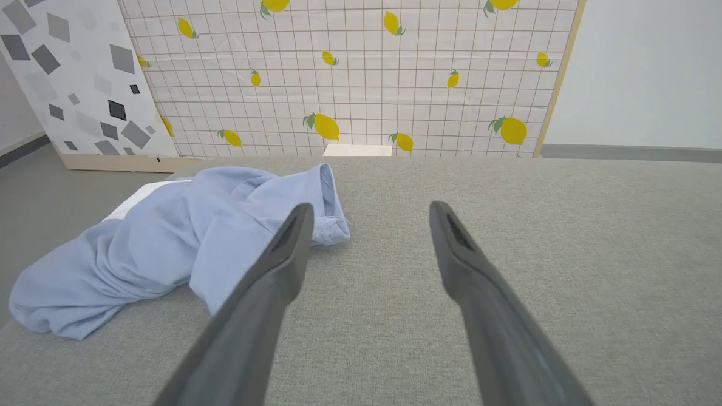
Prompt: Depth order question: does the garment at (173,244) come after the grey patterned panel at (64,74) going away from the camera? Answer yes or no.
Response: no

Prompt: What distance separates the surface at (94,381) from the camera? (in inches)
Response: About 8.1 inches from the camera.

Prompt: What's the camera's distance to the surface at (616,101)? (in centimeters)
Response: Approximately 97.3 centimeters.

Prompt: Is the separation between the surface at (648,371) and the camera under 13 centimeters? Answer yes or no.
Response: no

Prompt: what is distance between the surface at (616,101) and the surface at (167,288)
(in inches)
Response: Looks like 52.6 inches.

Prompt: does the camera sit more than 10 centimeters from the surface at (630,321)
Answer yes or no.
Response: yes

